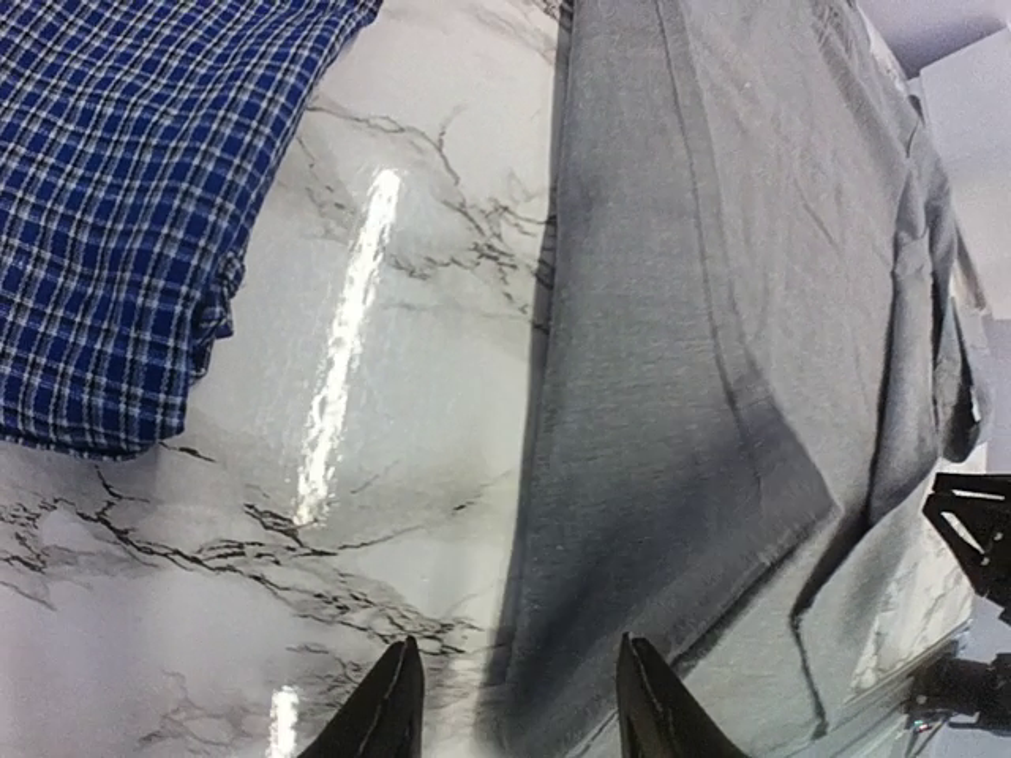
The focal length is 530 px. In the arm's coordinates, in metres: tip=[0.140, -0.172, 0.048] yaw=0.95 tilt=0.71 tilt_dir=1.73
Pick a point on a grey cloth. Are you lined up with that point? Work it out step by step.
Grey cloth: pixel (755, 375)
Spot straight below the gripper: (430, 599)
Gap right in the picture ~ 0.141 m
Gap up in the picture ~ 0.063 m
Picture right, in the arm's axes = (cos(yaw), sin(yaw)) = (cos(0.95), sin(0.95)) = (0.582, 0.813)
Picture up, in the arm's axes = (-sin(yaw), cos(yaw)) = (-0.813, 0.582)
Move = gap right * picture right + gap up * picture up = 0.141 * (0.582, 0.813) + 0.063 * (-0.813, 0.582) = (0.031, 0.151) m
New position = tip + move = (0.140, -0.172) + (0.031, 0.151) = (0.171, -0.021) m
Length of the move = sqrt(0.031**2 + 0.151**2) = 0.154 m
Lined up (within 0.02 m)? 0.154 >= 0.02, so no
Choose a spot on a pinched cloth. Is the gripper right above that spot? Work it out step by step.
Pinched cloth: pixel (149, 114)
Spot straight below the gripper: (430, 599)
Gap right in the picture ~ -0.072 m
Gap up in the picture ~ 0.107 m
Picture right, in the arm's axes = (cos(yaw), sin(yaw)) = (cos(0.95), sin(0.95)) = (0.582, 0.813)
Picture up, in the arm's axes = (-sin(yaw), cos(yaw)) = (-0.813, 0.582)
Move = gap right * picture right + gap up * picture up = -0.072 * (0.582, 0.813) + 0.107 * (-0.813, 0.582) = (-0.129, 0.004) m
New position = tip + move = (0.140, -0.172) + (-0.129, 0.004) = (0.011, -0.168) m
Length of the move = sqrt((-0.129)**2 + 0.004**2) = 0.129 m
Lined up (within 0.02 m)? 0.129 >= 0.02, so no
